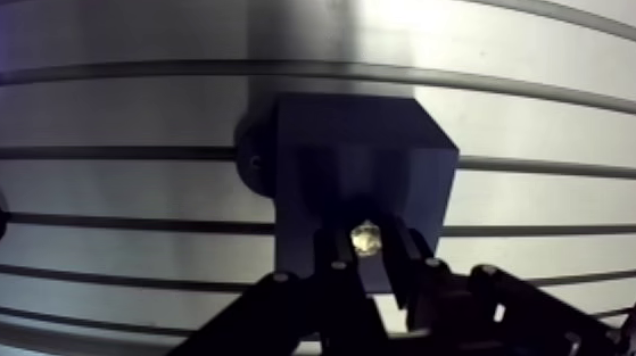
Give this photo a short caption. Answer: Gripper over a dark blue box
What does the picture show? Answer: Black gripper fingers hold a small, pale yellowish object in front of a dark blue box on a silvery grooved surface.
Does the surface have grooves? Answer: Yes, several dark grooves.
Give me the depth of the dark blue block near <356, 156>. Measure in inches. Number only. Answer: 6.8
